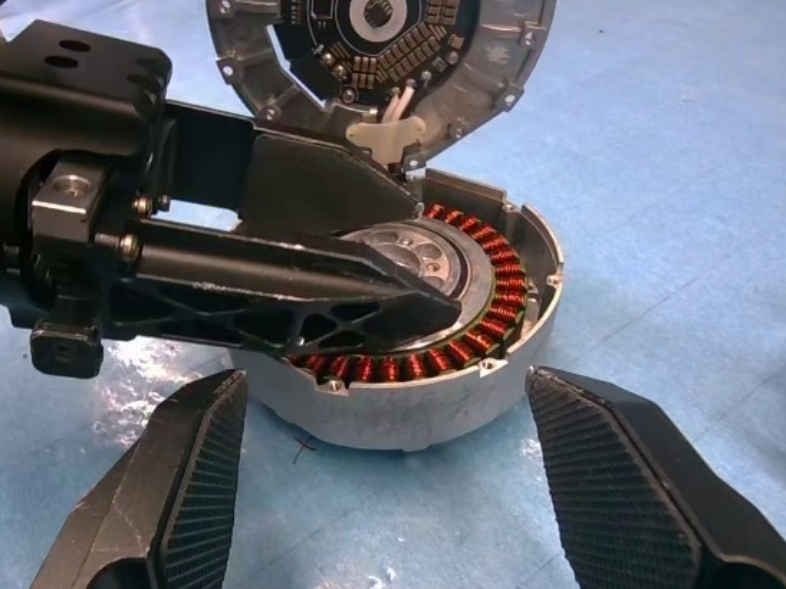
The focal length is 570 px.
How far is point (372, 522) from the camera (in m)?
0.14
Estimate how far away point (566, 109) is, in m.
0.28
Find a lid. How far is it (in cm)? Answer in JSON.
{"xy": [393, 65], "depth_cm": 16.9}
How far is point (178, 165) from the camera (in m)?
0.14
